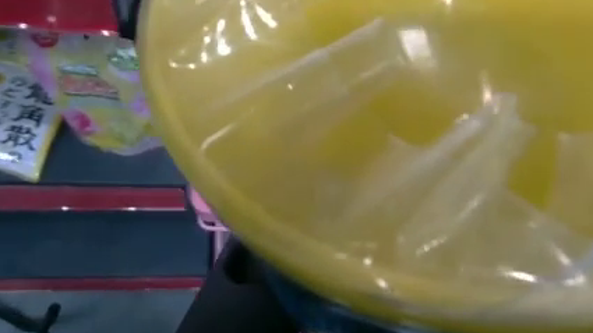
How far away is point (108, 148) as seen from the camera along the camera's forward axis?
2.396 feet

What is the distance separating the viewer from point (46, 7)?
357mm

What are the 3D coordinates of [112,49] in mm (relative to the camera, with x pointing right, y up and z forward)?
(-224, 144, 595)

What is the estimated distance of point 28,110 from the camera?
0.726 m

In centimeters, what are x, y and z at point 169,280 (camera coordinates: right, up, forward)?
(-28.3, -26.0, 107.8)

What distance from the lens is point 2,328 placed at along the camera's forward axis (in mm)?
1084

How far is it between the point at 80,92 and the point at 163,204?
203mm

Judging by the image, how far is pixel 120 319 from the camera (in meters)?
1.108

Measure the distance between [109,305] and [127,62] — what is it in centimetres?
72.5

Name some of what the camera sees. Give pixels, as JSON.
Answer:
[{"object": "yellow-lidded can", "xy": [465, 109]}]

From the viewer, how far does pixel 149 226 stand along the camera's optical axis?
1.103 metres

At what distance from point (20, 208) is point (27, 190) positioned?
41 mm

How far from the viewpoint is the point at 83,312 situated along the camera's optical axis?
1.109 metres

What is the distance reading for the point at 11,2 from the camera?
354mm

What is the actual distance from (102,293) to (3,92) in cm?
56.5
